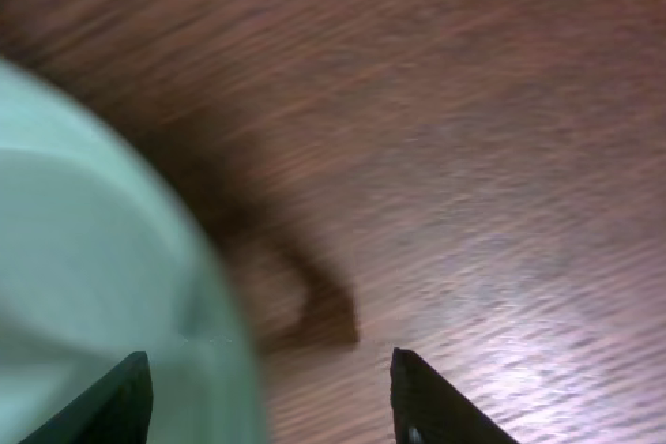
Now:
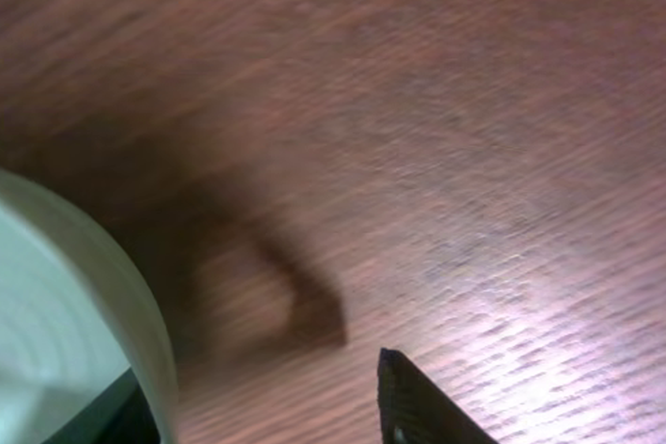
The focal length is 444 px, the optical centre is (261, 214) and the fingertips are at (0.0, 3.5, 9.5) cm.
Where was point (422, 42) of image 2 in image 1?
[540, 54]
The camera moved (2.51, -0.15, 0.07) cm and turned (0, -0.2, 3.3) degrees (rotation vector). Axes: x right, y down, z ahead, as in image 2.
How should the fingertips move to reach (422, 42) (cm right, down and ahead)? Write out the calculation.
In image 1: (540, 54)
Lens distortion: small
With the camera's turn undone = (540, 54) rotated by (0, 0.2, -3.3) degrees = (532, 38)
Shift in x = 532 - 422 = 110 px
Pixels from centre = 532 - 261 = 271 px
Depth = (focal length * move right - pixels from centre * move ahead) / shift = (444 * 2.51 - 271 * 0.07) / 110 = (1114.44 - 18.97) / 110 = 1095.47 / 110 = 10.0 cm
Right of the camera = (x - centre x) * depth / focal length = (422 - 261) * 10.0 / 444 = 3.6 cm
Down from the camera = (y - centre y) * depth / focal length = (42 - 214) * 10.0 / 444 = -3.9 cm
From the fingertips = (right, down, depth) - fingertips = (3.6, -3.9, 10.0) - (0.0, 3.5, 9.5) = (3.6, -7.4, 0.5) cm
Between the fingers? no
